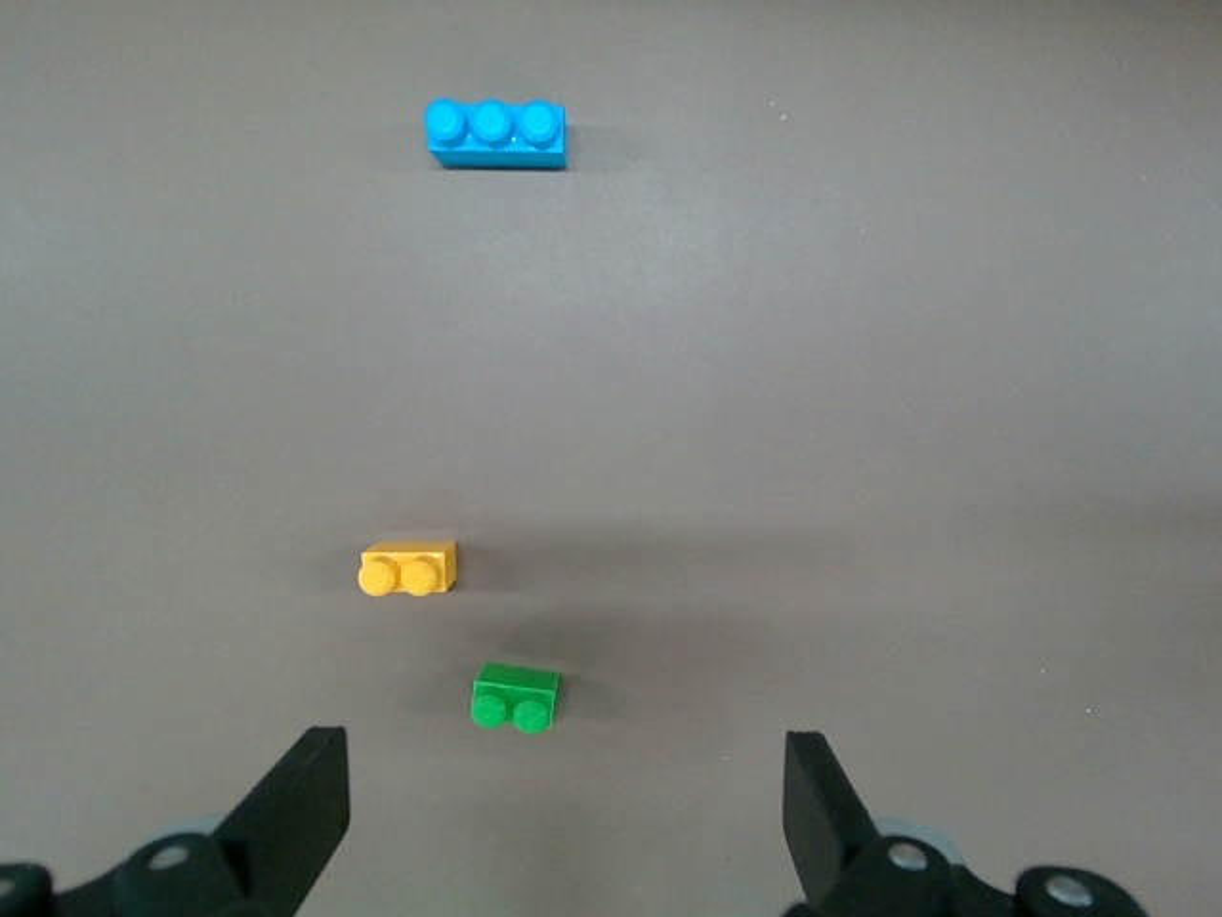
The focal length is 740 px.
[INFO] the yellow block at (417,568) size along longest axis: 2.7in
